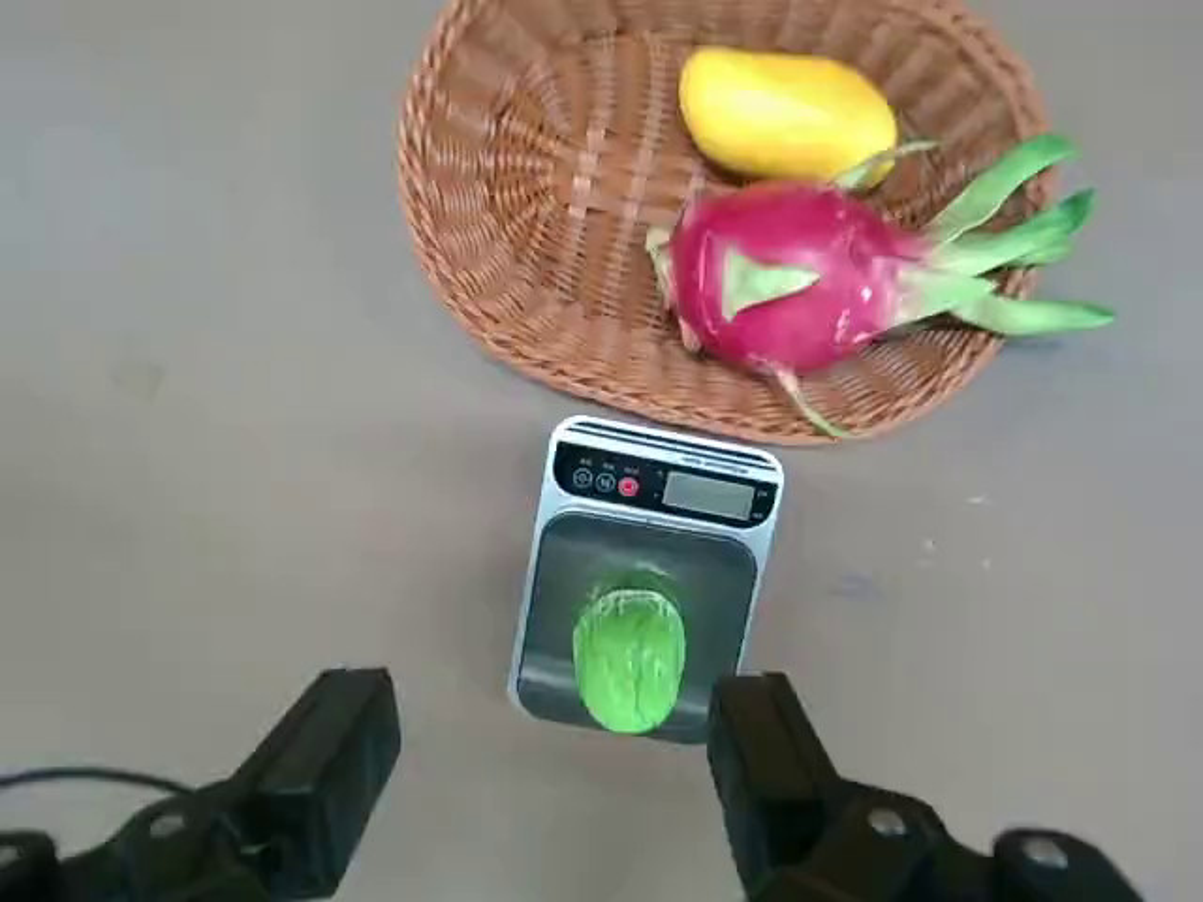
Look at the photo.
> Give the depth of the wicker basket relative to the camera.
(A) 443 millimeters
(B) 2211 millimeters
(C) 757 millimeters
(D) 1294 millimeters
A
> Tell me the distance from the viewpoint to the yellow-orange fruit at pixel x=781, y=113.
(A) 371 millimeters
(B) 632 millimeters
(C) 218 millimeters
A
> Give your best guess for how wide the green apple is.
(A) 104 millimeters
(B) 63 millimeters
B
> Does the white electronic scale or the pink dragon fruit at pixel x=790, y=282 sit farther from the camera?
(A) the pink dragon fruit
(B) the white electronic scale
B
